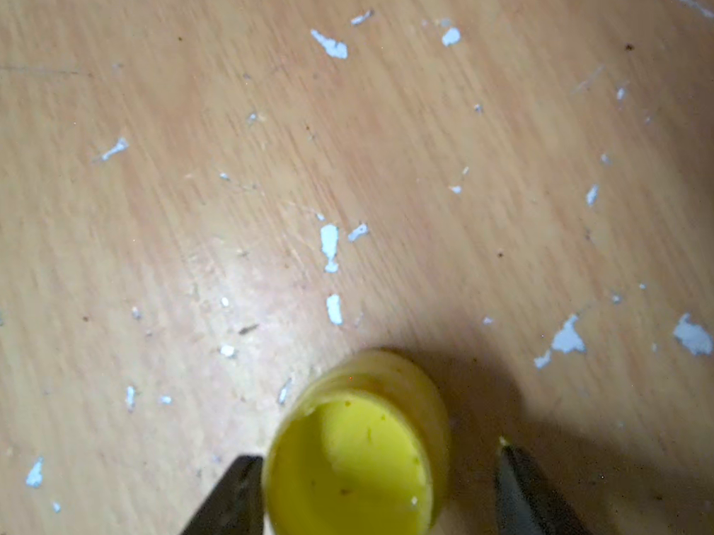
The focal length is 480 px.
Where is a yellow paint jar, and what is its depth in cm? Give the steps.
Pixel: (357, 463)
Endpoints: (279, 427), (440, 510)
Apparent span = √((440 - 279)² + (510 - 427)²) = 181 px
Real span ≈ 3.1 cm
Depth = focal length × real span / apparent span = 480 × 3.1 / 181 = 8.2 cm
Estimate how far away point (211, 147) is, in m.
0.129
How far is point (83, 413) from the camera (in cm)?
12.8
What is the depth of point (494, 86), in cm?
11.6
